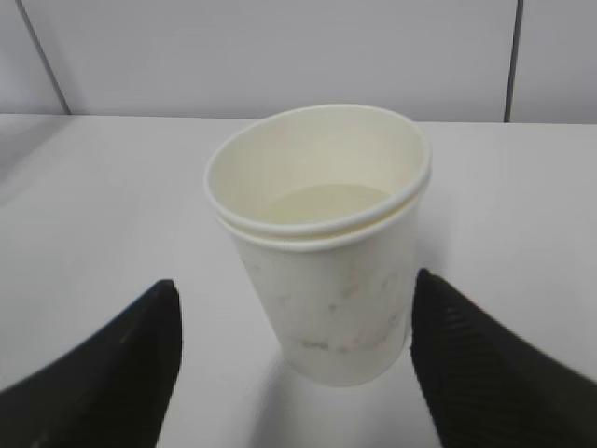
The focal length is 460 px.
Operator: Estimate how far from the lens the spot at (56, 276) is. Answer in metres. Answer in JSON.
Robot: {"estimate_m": 0.261}
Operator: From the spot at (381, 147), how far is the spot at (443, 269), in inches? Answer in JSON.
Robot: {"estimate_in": 3.1}
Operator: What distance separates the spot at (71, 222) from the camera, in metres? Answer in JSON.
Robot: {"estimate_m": 0.304}
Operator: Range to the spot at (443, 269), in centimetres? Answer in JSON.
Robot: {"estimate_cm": 21.8}
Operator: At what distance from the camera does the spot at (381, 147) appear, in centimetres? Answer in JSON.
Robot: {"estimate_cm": 17.2}
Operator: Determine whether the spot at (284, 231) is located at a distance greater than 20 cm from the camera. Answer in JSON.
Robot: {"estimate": false}
